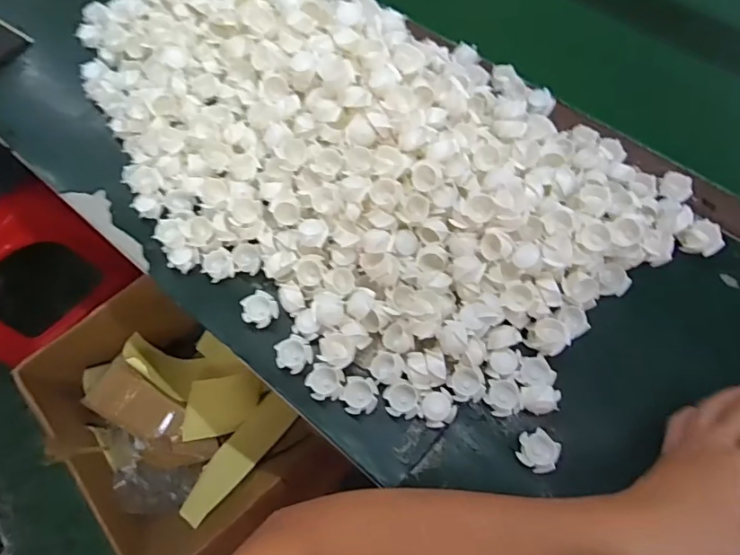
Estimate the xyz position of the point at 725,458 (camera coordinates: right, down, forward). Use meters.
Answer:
(0.250, 0.127, 0.358)

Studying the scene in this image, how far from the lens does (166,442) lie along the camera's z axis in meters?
0.934

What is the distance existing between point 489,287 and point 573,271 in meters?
0.077

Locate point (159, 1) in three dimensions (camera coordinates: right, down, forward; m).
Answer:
(-0.245, -0.322, 0.594)

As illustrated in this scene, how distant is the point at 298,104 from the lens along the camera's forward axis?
49.4cm

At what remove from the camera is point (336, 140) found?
1.579 feet

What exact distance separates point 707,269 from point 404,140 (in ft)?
1.037

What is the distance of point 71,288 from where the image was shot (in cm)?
150.8

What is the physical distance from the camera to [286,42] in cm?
50.2

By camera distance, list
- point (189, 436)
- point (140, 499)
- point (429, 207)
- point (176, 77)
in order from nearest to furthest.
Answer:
point (429, 207) < point (176, 77) < point (140, 499) < point (189, 436)

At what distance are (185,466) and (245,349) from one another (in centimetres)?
57.7

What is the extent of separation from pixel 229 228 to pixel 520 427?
12.67 inches

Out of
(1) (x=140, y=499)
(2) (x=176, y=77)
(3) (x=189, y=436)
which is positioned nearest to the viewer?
(2) (x=176, y=77)

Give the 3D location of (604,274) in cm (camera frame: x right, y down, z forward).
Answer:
(21.7, -0.3, 47.2)

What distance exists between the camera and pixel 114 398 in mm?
949

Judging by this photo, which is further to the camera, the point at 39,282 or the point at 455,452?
the point at 39,282

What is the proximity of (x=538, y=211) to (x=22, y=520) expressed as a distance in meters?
1.259

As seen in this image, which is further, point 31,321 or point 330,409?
point 31,321

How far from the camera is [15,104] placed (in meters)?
0.621

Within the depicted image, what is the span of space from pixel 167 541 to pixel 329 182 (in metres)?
0.633

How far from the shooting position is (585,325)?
0.455m

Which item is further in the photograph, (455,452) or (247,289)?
(247,289)

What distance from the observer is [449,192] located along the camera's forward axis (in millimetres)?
467
